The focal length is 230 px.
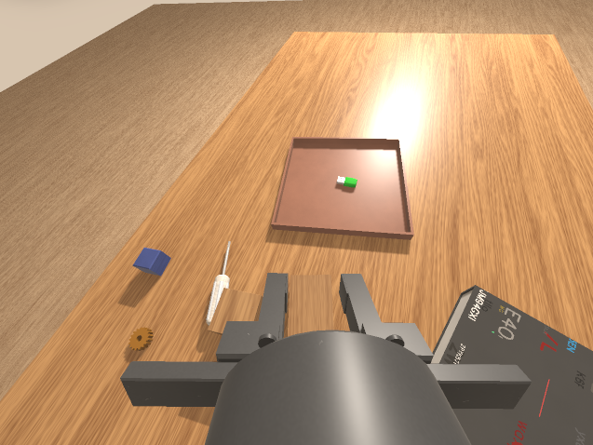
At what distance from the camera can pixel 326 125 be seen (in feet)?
1.549

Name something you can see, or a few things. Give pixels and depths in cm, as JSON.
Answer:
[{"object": "block", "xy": [235, 309], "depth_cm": 24.6}, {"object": "USB stick", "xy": [347, 182], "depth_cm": 37.0}, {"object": "gear", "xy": [141, 339], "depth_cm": 28.4}, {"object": "tray", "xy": [340, 204], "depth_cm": 35.8}, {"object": "screwdriver", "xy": [218, 289], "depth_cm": 28.8}]

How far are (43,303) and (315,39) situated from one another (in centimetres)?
183.4

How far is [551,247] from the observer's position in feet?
0.958

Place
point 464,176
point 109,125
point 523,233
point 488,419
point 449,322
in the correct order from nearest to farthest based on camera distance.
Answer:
point 488,419, point 449,322, point 523,233, point 464,176, point 109,125

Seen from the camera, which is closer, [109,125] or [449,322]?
[449,322]

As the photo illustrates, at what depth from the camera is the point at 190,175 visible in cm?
43.3

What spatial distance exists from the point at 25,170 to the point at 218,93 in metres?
1.743

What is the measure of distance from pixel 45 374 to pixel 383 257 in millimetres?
437

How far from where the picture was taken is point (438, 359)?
0.227 m

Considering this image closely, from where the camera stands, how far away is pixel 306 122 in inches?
19.06

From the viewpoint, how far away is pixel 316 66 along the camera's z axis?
0.610 meters

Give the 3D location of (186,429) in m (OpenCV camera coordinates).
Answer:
(-0.111, 0.209, 0.232)

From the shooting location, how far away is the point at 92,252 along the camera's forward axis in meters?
1.401

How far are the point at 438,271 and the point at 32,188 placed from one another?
2704 mm

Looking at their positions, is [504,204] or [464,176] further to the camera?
[464,176]

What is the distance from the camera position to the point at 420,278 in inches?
11.33

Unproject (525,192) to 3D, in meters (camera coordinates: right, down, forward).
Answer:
(0.338, -0.045, 0.339)
